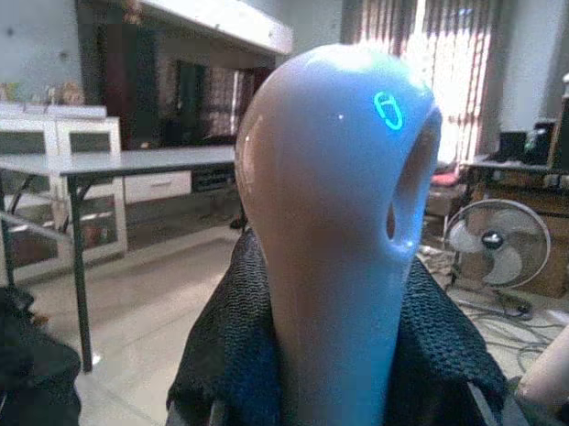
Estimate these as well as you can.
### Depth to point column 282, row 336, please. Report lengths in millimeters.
62mm

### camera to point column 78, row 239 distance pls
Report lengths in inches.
42.8in

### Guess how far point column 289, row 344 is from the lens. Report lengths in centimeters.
6.1cm

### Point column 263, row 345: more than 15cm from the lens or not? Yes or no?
No

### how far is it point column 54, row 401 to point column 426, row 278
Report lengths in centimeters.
107.8cm

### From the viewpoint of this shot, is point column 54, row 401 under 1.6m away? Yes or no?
Yes

